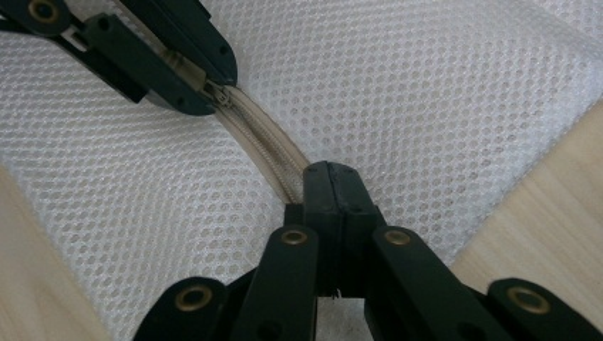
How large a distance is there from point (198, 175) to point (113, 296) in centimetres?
5.1

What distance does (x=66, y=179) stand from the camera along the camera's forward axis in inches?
4.64

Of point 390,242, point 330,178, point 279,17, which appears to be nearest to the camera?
point 390,242

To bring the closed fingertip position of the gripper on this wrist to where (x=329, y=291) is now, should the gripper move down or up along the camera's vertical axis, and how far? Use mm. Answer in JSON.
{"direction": "down", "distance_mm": 22}

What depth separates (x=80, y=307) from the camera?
0.354 ft

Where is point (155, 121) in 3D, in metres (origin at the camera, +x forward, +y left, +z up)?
(0.121, 0.057, 0.019)

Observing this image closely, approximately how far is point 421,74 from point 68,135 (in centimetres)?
14.1

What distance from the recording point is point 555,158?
11.3cm

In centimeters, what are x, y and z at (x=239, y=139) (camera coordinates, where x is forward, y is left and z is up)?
(11.8, 2.3, 1.2)

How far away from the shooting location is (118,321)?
0.349 ft

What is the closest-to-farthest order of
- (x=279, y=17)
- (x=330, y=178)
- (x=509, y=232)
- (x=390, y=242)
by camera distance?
(x=390, y=242) → (x=330, y=178) → (x=509, y=232) → (x=279, y=17)

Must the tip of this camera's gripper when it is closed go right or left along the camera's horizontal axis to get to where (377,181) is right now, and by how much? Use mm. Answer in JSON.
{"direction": "right", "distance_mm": 19}

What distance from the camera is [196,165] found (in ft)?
0.38

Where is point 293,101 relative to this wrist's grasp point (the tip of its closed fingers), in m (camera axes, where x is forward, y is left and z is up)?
(0.009, 0.012, 0.033)

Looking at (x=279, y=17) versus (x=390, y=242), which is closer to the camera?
(x=390, y=242)

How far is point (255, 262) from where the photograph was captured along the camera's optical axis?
0.10 metres

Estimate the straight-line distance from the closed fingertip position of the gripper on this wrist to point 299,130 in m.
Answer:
0.03

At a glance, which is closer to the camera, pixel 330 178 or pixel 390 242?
pixel 390 242

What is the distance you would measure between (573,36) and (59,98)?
207mm

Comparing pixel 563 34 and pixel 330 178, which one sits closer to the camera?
pixel 330 178

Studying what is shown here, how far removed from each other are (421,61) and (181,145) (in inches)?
3.92

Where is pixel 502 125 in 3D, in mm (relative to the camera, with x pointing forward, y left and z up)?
(115, -75, 17)

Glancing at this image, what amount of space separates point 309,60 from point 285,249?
0.09 meters

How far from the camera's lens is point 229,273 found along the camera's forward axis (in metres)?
0.10

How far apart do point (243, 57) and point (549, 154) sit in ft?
0.40

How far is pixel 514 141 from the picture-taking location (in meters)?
0.11

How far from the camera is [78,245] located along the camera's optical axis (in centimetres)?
11.3
